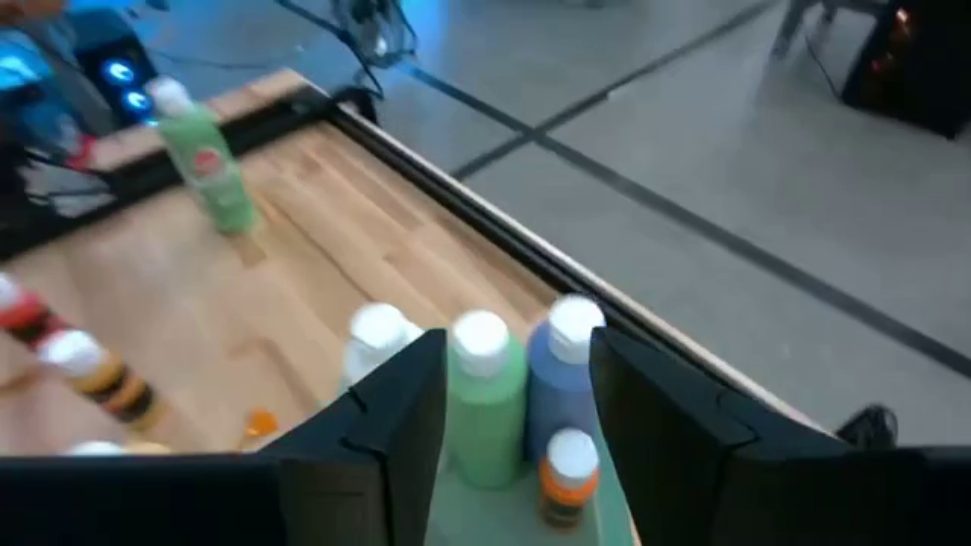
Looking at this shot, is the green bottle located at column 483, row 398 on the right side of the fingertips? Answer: no
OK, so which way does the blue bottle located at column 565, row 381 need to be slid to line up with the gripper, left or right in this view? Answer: left
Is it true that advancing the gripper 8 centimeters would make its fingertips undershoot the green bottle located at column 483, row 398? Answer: yes
